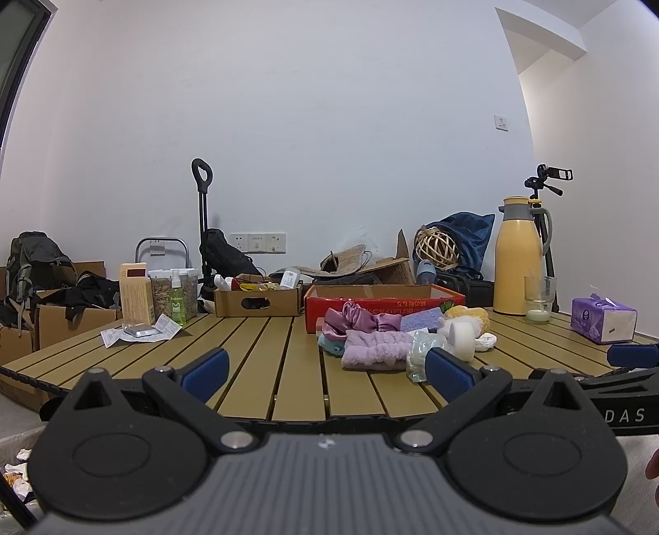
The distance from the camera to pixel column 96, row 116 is 1.24 m.
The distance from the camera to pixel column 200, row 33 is 1.26 m.
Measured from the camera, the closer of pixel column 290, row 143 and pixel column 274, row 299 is pixel column 274, row 299.
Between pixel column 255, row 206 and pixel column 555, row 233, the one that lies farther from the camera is pixel column 555, row 233.
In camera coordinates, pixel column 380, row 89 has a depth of 1.35 m.
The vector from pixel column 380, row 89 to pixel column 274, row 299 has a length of 1.23 m.
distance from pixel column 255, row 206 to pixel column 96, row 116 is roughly 1.21 m
